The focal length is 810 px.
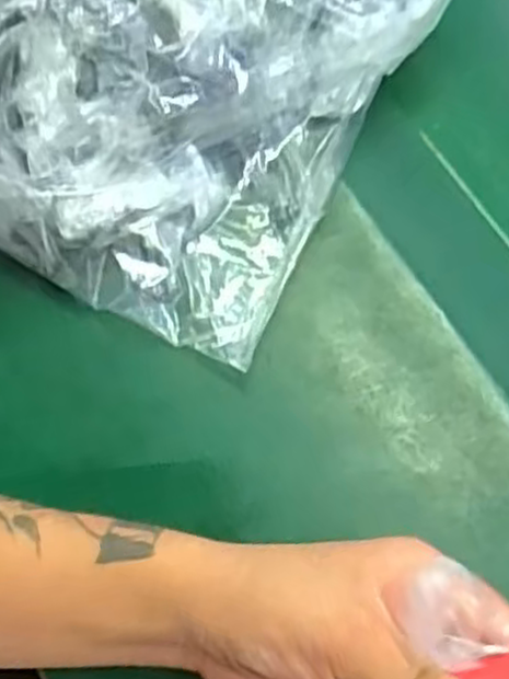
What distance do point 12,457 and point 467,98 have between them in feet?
0.988

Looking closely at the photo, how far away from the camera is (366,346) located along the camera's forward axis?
399 mm

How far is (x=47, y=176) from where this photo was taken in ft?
1.282

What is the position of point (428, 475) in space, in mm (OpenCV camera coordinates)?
(81, 64, 371)

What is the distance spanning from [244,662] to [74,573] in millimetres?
74

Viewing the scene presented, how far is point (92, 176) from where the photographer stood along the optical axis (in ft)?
1.326

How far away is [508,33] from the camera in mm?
468

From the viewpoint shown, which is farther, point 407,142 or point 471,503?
point 407,142

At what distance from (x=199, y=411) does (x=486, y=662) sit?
0.582ft

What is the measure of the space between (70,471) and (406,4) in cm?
27.4

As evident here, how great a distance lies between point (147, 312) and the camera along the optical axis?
15.82 inches

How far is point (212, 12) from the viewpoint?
0.388m

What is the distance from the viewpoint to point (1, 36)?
0.385 metres

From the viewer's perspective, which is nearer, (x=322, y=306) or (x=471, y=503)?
(x=471, y=503)

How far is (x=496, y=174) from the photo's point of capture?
1.440 ft

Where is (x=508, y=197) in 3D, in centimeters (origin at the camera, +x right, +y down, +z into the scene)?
(13.1, -7.1, 43.4)

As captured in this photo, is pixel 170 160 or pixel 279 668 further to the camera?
pixel 170 160

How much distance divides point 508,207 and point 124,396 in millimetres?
219

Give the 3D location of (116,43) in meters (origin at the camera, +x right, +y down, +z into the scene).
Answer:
(-0.056, -0.118, 0.361)

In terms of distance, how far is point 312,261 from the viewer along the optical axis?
0.420 m

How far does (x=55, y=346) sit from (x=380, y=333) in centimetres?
15.9

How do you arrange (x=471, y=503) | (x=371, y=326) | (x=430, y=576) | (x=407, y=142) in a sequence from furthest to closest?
(x=407, y=142)
(x=371, y=326)
(x=471, y=503)
(x=430, y=576)

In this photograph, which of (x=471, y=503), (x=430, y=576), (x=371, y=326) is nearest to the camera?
(x=430, y=576)
